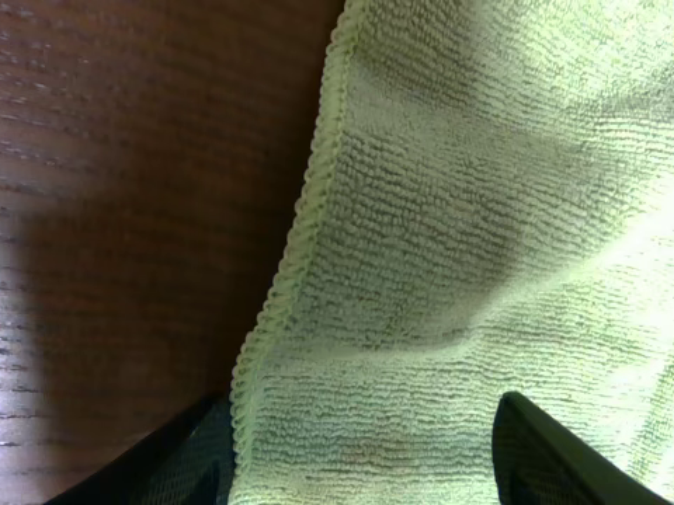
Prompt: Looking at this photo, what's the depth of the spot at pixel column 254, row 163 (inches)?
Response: The spot at pixel column 254, row 163 sits about 3.7 inches away.

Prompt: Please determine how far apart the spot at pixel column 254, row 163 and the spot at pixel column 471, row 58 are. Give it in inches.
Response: About 2.2 inches.

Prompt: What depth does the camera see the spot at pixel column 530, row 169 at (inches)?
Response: That's 4.7 inches.

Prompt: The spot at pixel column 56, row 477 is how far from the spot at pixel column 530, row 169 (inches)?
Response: Around 5.1 inches, point to point.

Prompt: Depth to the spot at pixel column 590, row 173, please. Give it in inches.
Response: Somewhere near 5.0 inches.

